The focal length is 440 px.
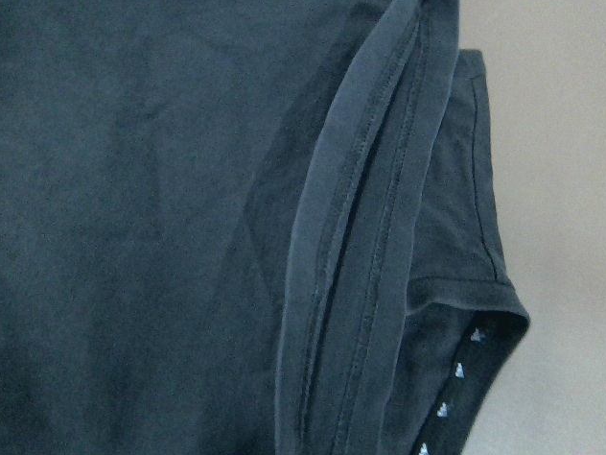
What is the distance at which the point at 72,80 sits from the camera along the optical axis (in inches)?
9.11

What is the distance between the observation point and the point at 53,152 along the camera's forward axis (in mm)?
218

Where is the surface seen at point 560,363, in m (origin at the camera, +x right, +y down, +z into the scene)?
(0.150, 0.079, 0.257)

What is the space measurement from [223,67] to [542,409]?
26.0 cm

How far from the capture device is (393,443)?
0.210 metres

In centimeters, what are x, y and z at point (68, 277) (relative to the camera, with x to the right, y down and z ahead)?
(-10.7, 2.3, 20.3)

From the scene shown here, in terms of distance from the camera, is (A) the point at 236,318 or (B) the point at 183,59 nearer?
(A) the point at 236,318

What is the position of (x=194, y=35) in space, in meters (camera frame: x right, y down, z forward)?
(-0.061, -0.107, 0.248)

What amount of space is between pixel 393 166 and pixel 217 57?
116mm

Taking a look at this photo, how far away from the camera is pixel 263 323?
8.17 inches

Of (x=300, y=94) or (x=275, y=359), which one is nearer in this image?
(x=275, y=359)

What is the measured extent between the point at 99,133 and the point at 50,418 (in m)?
0.134

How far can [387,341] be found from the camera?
19.4 centimetres

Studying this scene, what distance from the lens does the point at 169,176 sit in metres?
0.227

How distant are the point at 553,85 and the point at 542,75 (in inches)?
0.43

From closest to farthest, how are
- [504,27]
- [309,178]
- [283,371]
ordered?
[283,371], [309,178], [504,27]

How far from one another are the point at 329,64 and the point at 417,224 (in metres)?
0.103

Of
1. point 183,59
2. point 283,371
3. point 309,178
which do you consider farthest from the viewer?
point 183,59

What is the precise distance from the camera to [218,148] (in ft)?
0.764

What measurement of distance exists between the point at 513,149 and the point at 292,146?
0.477 ft

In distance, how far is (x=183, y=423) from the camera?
19.7 centimetres

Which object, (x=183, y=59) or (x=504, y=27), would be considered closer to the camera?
(x=183, y=59)

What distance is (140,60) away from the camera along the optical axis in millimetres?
240
